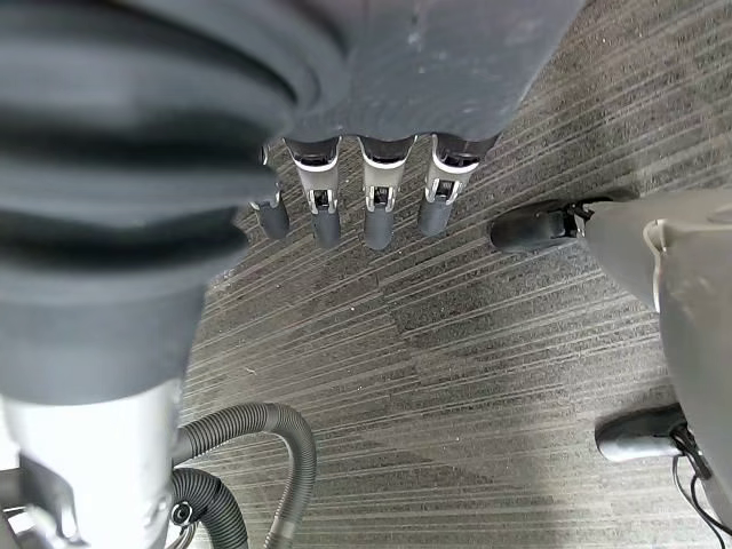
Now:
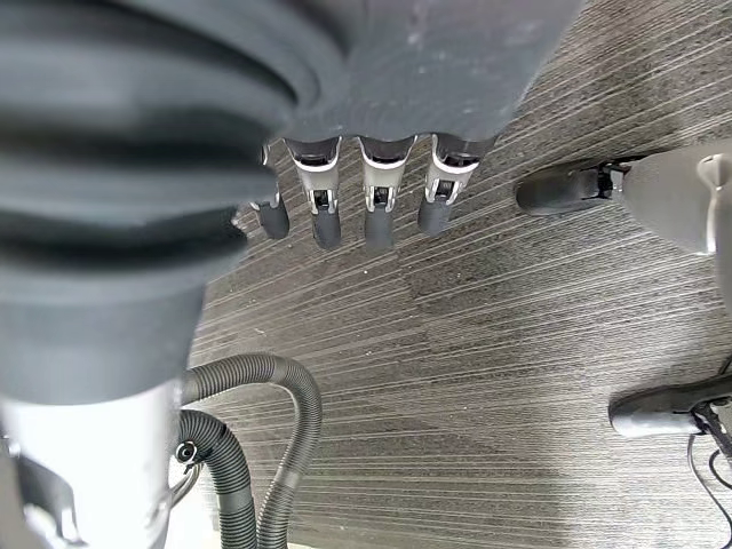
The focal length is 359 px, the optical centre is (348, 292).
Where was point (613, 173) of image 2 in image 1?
[576, 217]
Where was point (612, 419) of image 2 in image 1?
[599, 444]
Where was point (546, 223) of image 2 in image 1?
[519, 259]
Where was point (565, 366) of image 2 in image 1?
[550, 393]
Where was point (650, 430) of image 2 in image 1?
[635, 454]
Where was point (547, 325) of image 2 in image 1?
[529, 354]
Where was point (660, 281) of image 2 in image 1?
[631, 310]
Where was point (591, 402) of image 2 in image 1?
[578, 427]
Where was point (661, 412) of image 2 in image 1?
[643, 436]
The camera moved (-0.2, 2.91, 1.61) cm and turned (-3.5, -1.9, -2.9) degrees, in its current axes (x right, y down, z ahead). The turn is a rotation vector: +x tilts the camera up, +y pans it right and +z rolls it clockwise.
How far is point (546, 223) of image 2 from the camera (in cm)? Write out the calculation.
Same point in image 1: (519, 259)
Lens distortion: small
Corrected for the turn = (519, 259) rotated by (3.5, 1.9, 2.9) degrees = (537, 245)
Parallax in y = 245 - 223 = 22 px
Pixels from centre = 245 - 292 = -47 px
Depth = (focal length · move down - pixels from centre · move ahead) / parallax = (359 · 2.91 - (-47) · 1.61) / 22 = (1044.69 - (-75.67)) / 22 = 1120.36 / 22 = 50.9 cm
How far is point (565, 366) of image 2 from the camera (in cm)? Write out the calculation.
Same point in image 1: (550, 393)
Lens distortion: small
Corrected for the turn = (550, 393) rotated by (3.5, 1.9, 2.9) degrees = (558, 382)
Parallax in y = 382 - 366 = 16 px
Pixels from centre = 382 - 292 = 90 px
Depth = (focal length · move down - pixels from centre · move ahead) / parallax = (359 · 2.91 - 90 · 1.61) / 16 = (1044.69 - 144.9) / 16 = 899.79 / 16 = 56.2 cm
